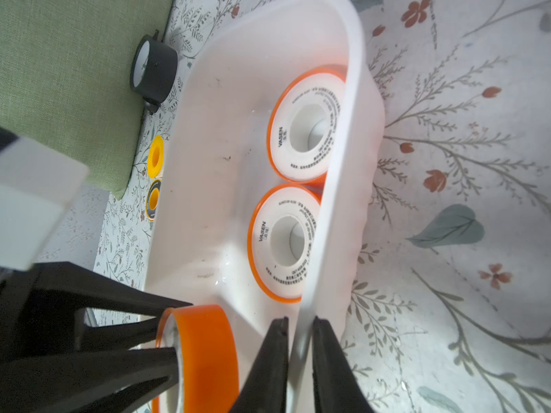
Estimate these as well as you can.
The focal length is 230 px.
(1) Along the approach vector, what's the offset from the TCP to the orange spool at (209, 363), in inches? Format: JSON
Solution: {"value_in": 0.3}
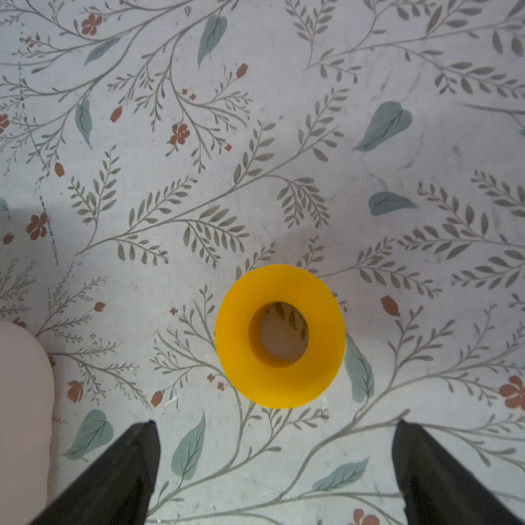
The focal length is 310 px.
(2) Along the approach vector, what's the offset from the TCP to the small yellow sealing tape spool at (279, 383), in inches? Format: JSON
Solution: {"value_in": 1.4}
